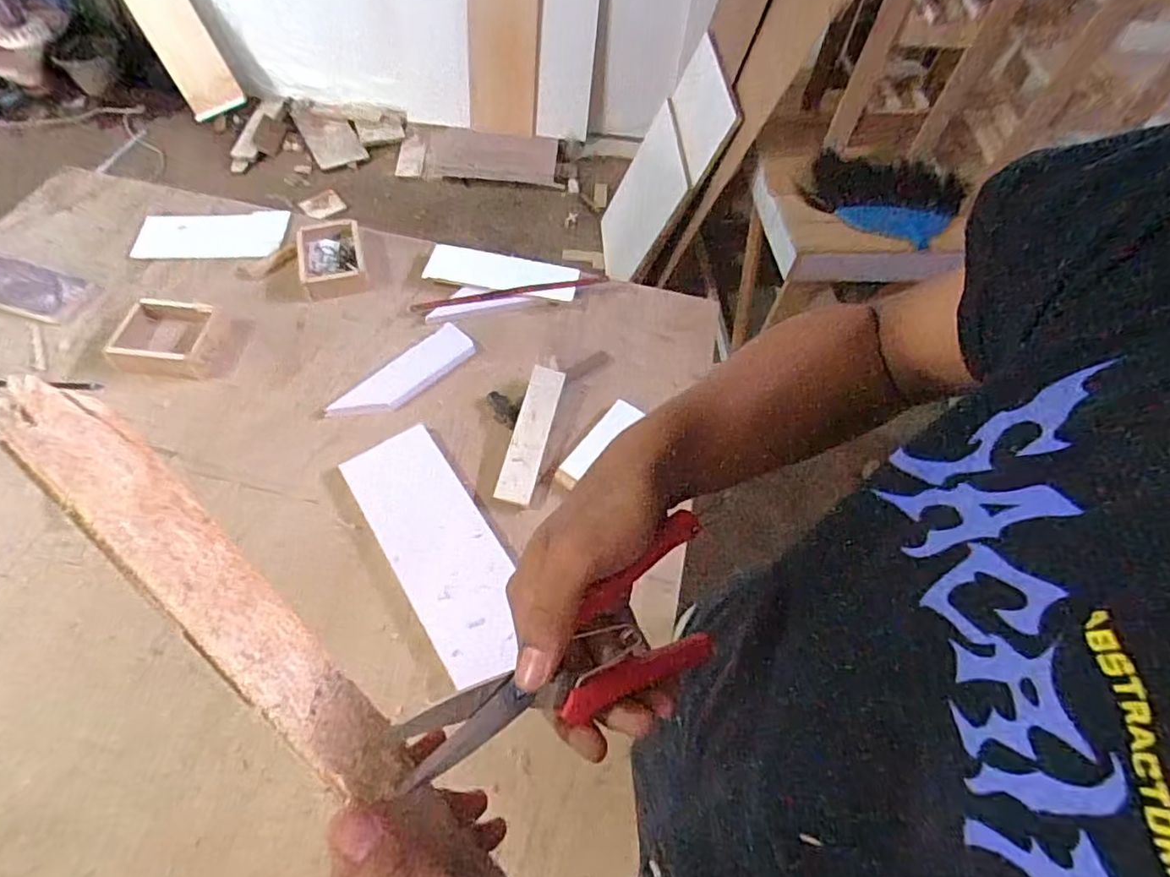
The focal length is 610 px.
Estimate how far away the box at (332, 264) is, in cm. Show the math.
Opposite edges: (324, 222), (337, 297)
Real size ≈ 12.0 cm
Size in the image = √((337 - 324)² + (297 - 222)²) = 76 px
Depth = focal length × real size / size in the image = 610 × 12.0 / 76 = 96.3 cm
